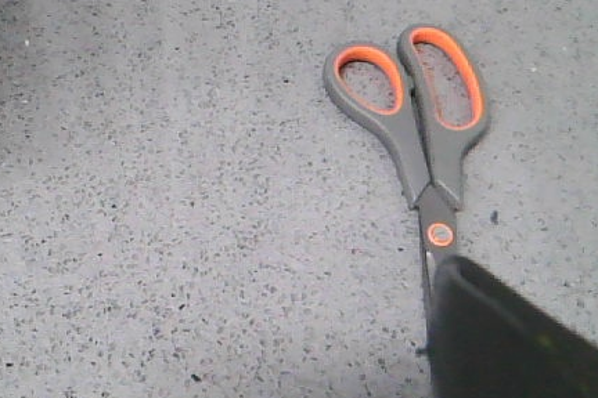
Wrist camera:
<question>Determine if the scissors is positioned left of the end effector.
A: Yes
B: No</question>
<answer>B</answer>
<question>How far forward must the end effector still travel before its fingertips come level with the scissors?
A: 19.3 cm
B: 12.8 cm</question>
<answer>A</answer>
